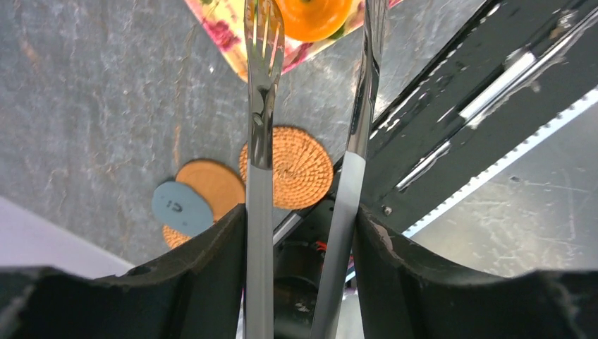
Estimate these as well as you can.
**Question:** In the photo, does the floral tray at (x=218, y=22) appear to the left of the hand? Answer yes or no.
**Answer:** yes

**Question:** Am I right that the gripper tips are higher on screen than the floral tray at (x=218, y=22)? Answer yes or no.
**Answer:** no

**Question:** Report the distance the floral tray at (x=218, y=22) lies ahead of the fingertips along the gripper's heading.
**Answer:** 19.3 centimetres

